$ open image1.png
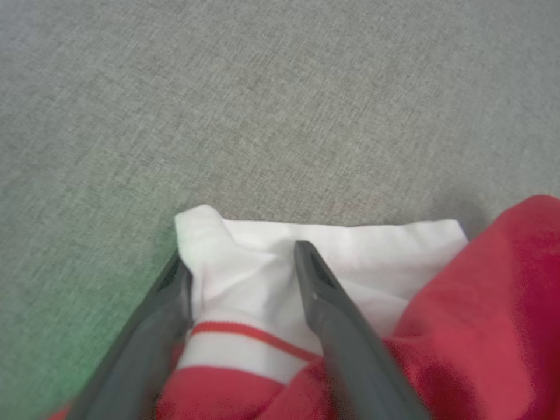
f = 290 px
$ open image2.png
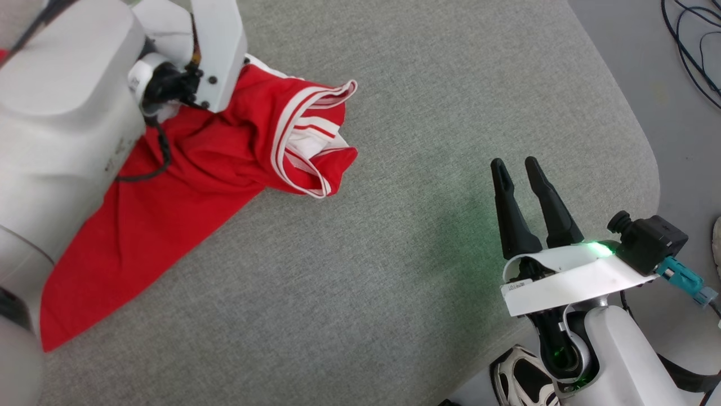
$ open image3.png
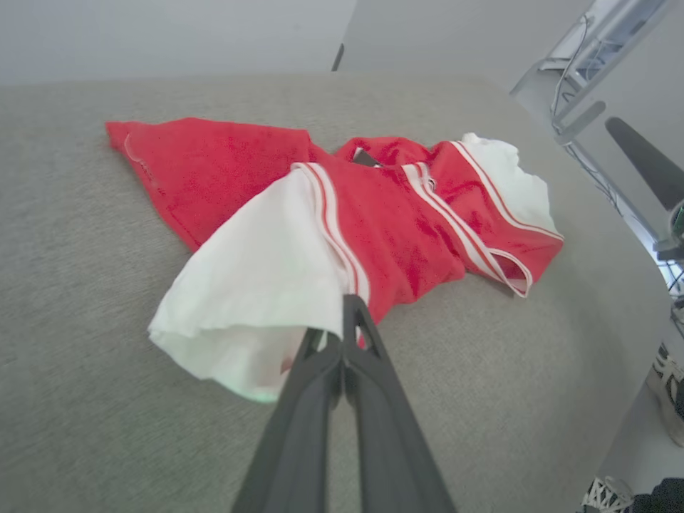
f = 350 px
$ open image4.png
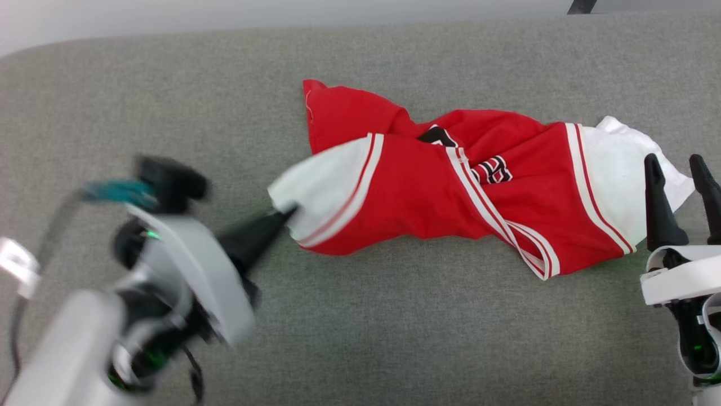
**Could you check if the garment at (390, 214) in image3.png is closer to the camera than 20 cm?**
No

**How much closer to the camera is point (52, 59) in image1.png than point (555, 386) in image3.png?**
19.5 cm

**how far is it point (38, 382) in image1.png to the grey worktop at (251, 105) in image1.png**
Approx. 12.7 cm

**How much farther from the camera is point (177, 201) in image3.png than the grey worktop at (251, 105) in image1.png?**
10.4 cm

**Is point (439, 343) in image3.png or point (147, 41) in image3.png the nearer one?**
Point (439, 343) in image3.png

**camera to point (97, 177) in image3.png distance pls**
Approx. 21.0 cm

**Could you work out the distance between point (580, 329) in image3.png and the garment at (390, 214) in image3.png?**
Approx. 24.5 cm

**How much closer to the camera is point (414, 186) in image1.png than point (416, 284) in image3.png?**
11.5 cm

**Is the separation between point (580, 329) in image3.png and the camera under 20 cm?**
No

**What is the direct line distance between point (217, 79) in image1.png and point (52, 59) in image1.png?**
Approx. 6.6 cm

